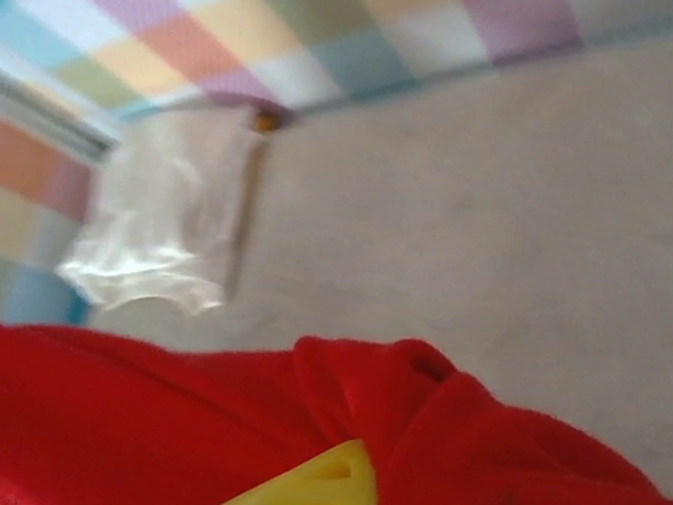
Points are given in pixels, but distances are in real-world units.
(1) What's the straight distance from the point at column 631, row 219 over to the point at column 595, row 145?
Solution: That's roughly 76 mm.
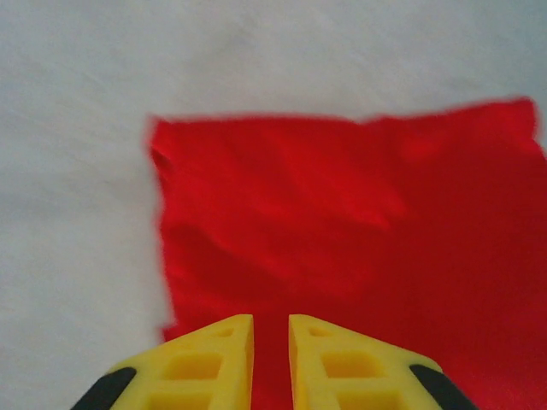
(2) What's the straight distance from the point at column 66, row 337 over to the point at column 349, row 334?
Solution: That's roughly 165 mm.
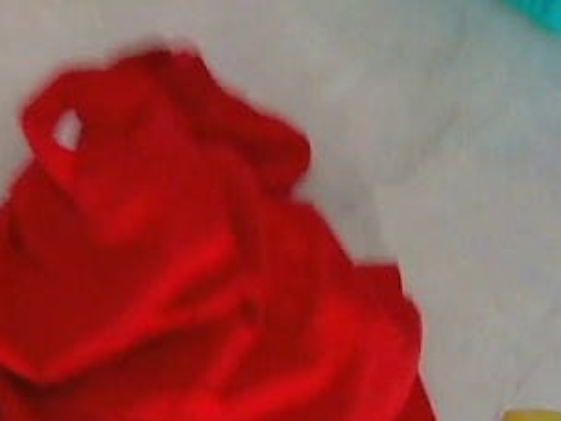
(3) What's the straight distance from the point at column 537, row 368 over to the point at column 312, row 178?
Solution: That's roughly 149 mm.
